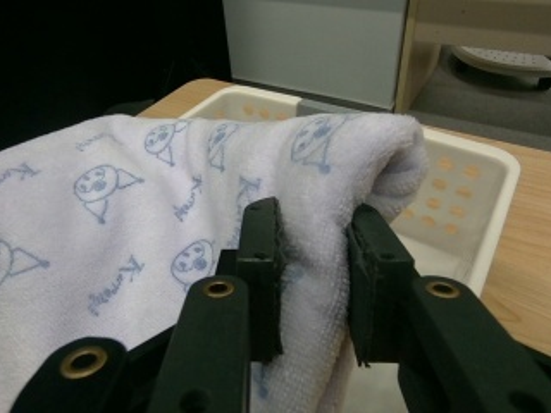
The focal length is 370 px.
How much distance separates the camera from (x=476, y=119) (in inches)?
54.24

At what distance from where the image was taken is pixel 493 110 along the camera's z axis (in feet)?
4.629

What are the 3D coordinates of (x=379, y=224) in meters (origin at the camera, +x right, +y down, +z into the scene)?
(0.025, 0.004, 0.090)

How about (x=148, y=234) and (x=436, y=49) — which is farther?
(x=436, y=49)

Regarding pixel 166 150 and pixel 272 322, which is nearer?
pixel 272 322

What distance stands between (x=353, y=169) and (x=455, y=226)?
18.0cm

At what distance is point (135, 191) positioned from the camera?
0.162 m

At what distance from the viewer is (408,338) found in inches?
2.94

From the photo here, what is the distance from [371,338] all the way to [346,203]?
1.24 inches

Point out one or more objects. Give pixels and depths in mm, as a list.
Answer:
- basket (498, 181): 202 mm
- towel (124, 207): 155 mm

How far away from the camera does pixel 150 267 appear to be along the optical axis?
0.133m

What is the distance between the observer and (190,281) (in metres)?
0.125

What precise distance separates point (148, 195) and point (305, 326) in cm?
10.3

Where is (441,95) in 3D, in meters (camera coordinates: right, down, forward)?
(0.676, -0.451, 1.517)

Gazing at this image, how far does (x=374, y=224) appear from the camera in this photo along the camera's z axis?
0.090 meters

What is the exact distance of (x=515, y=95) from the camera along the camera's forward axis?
4.851 feet

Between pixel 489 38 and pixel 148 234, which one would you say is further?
pixel 489 38

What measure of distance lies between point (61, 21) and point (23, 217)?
3.153ft
